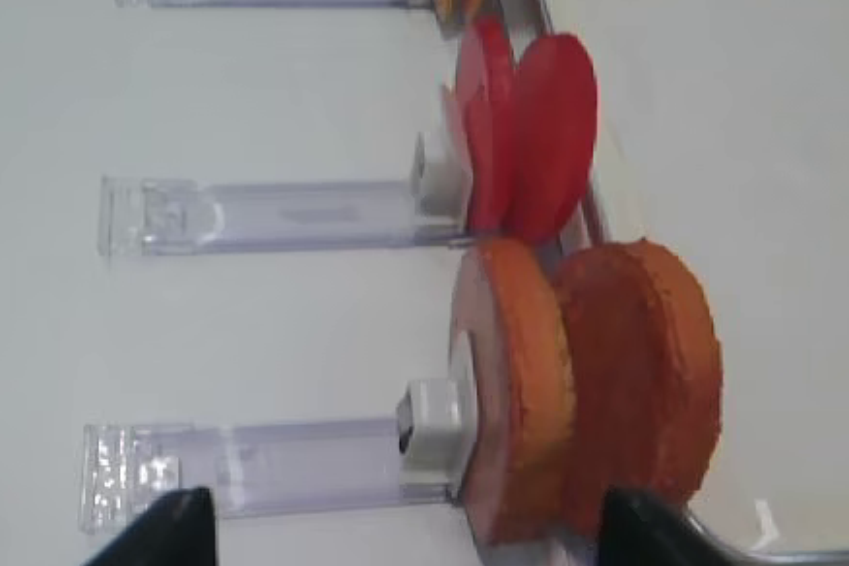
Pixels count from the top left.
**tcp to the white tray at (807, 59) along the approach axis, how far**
386mm or so.

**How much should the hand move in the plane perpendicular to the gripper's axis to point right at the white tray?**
206mm right and 10mm up, roughly.

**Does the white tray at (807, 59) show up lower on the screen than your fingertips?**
No.

